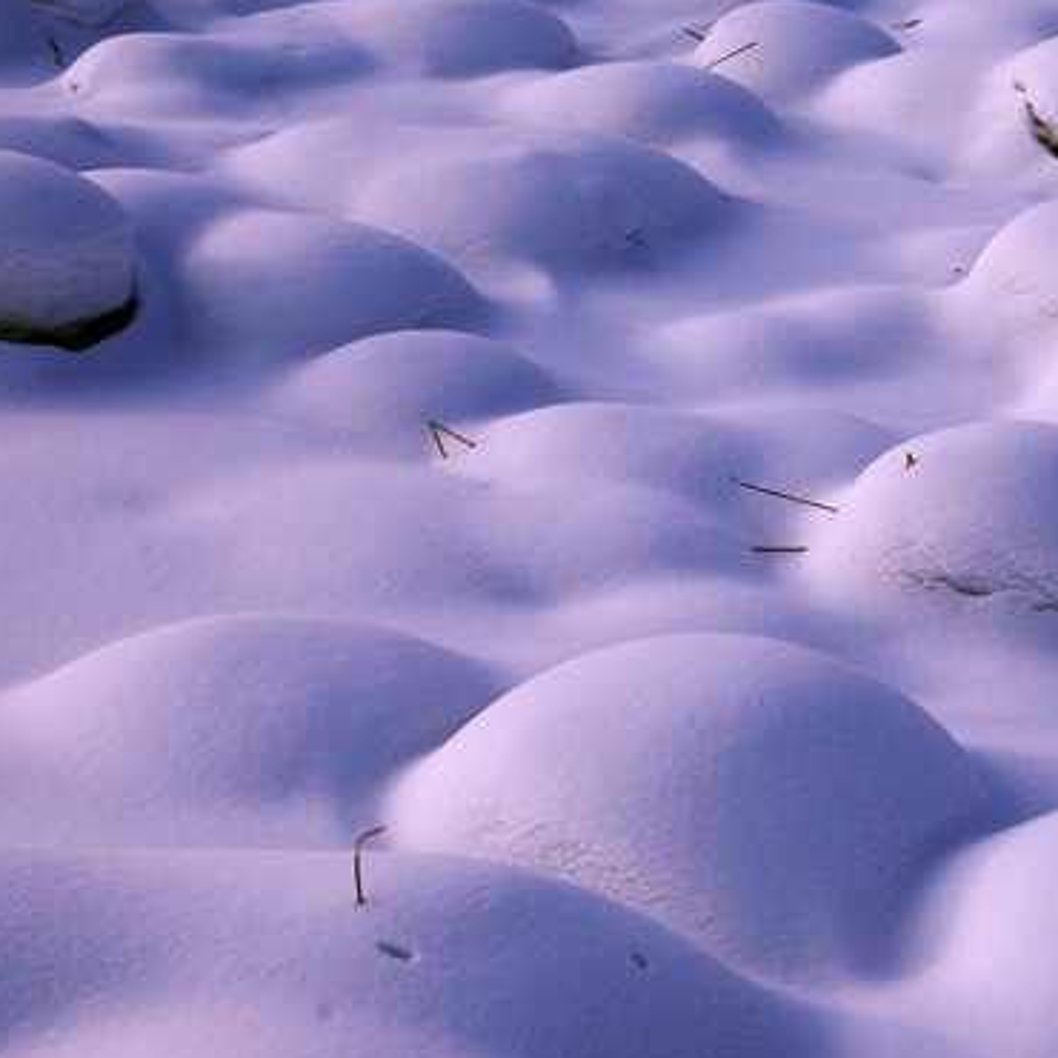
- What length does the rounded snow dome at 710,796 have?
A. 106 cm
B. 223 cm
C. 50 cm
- C. 50 cm
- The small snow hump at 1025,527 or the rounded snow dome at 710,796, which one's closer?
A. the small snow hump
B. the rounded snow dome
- B. the rounded snow dome
